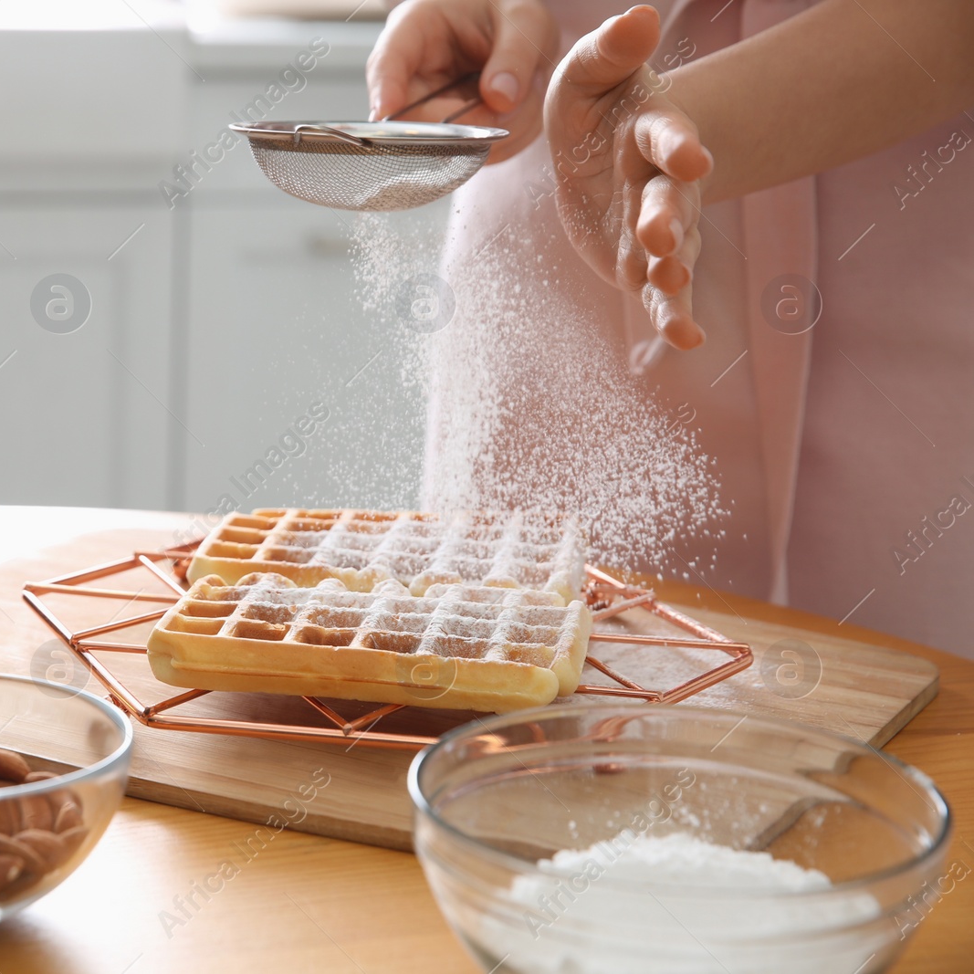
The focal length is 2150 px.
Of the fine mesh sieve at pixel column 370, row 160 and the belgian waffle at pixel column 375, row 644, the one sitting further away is the fine mesh sieve.
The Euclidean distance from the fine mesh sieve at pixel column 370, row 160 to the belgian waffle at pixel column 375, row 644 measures 25.3 cm.
